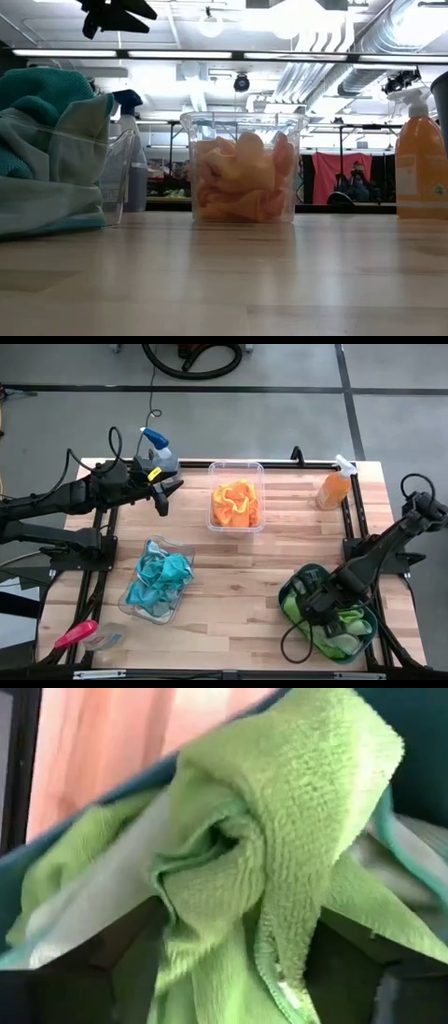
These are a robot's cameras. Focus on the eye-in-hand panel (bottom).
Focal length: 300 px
(1) How much space is there between your fingertips and the bunched green towel at [270, 828]? Measure in millimetres. No need to be exact. Digits only.
Solution: 39
